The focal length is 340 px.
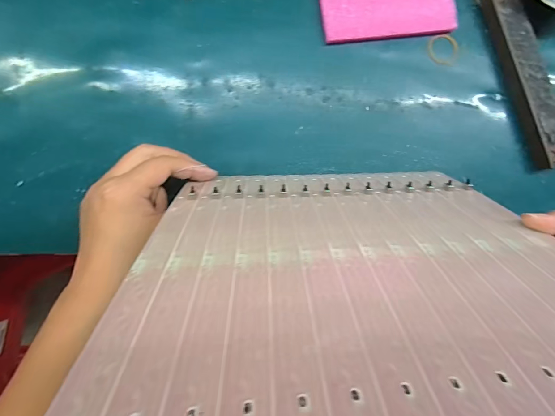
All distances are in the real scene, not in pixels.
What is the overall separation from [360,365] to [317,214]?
0.394ft

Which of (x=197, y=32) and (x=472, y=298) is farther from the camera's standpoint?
(x=197, y=32)

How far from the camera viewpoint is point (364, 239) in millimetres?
200

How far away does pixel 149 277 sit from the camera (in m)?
0.17

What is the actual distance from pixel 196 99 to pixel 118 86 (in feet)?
0.23

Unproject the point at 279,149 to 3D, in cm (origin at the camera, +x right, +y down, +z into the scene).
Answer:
(0.4, -5.8, 32.5)

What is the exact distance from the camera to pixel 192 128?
31.9 centimetres

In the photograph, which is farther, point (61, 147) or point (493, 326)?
point (61, 147)

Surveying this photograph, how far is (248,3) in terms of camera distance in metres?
0.32

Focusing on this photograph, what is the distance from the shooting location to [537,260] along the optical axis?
0.564 feet

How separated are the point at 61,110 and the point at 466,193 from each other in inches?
14.21

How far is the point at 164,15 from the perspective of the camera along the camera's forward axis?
316mm

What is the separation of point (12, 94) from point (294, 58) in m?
0.26

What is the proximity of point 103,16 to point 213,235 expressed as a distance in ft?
0.83

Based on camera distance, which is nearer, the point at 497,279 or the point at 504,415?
the point at 504,415

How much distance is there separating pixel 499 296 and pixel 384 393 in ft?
0.26

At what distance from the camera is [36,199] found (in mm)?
321

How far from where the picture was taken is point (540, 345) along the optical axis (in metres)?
0.13

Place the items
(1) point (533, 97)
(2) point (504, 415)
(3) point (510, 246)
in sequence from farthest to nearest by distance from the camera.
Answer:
1. (1) point (533, 97)
2. (3) point (510, 246)
3. (2) point (504, 415)

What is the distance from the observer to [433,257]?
17.9 cm

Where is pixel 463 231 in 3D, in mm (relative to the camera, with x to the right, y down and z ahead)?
(117, 14, 203)

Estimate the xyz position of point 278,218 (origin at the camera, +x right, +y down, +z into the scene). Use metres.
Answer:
(0.002, 0.006, 0.229)

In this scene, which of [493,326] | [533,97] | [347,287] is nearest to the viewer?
[493,326]
